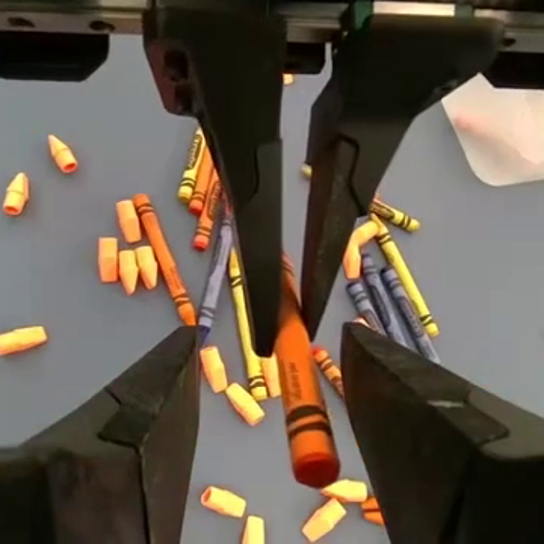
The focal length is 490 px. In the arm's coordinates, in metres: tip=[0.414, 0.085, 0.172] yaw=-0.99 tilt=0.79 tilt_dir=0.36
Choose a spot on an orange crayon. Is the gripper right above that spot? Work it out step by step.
Orange crayon: pixel (316, 466)
Spot straight below the gripper: (269, 352)
Offset right in the image ≈ 0.003 m
Offset up in the image ≈ -0.025 m
Image right, in the arm's axes = (cos(yaw), sin(yaw)) = (cos(-0.99), sin(-0.99)) = (0.549, -0.836)
Image up, in the arm's axes = (-sin(yaw), cos(yaw)) = (0.836, 0.549)
Move = offset right × image right + offset up × image up = 0.003 × (0.549, -0.836) + (-0.025) × (0.836, 0.549) = (-0.019, -0.016) m
New position = tip + move = (0.414, 0.085) + (-0.019, -0.016) = (0.395, 0.069) m
Length of the move = √((-0.019)² + (-0.016)²) = 0.025 m
Lined up (within 0.02 m)? 0.025 ≥ 0.02, so no
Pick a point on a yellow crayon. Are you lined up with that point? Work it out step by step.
Yellow crayon: pixel (262, 386)
Spot straight below the gripper: (269, 352)
Offset right in the image ≈ 0.050 m
Offset up in the image ≈ 0.023 m, ignoring height (the point only appears below the landing spot because of the viewpoint)
Image right, in the arm's axes = (cos(yaw), sin(yaw)) = (cos(-0.99), sin(-0.99)) = (0.549, -0.836)
Image up, in the arm's axes = (-sin(yaw), cos(yaw)) = (0.836, 0.549)
Move = offset right × image right + offset up × image up = 0.050 × (0.549, -0.836) + 0.023 × (0.836, 0.549) = (0.047, -0.029) m
New position = tip + move = (0.414, 0.085) + (0.047, -0.029) = (0.461, 0.056) m
Length of the move = √(0.047² + (-0.029)²) = 0.055 m
Lined up (within 0.02 m)? 0.055 ≥ 0.02, so no
